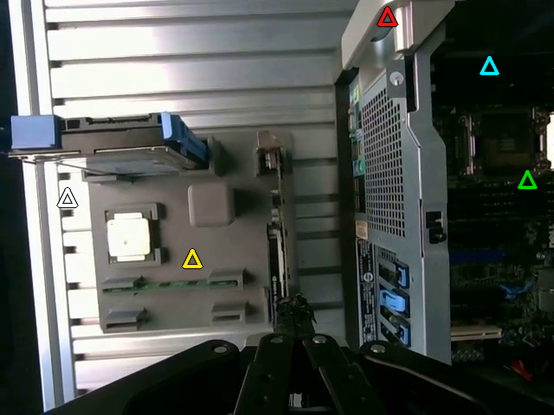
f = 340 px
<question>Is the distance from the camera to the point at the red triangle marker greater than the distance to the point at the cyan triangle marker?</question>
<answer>no</answer>
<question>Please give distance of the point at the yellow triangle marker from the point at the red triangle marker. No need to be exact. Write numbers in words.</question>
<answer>twenty-eight centimetres</answer>
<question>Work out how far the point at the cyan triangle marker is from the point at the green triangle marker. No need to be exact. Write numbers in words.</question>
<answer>thirteen centimetres</answer>
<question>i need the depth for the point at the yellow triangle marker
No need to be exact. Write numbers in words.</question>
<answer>thirty-seven centimetres</answer>
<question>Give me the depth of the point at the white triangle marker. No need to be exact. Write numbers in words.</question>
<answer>thirty-seven centimetres</answer>
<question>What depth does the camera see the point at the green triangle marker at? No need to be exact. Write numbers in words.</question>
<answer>thirty-six centimetres</answer>
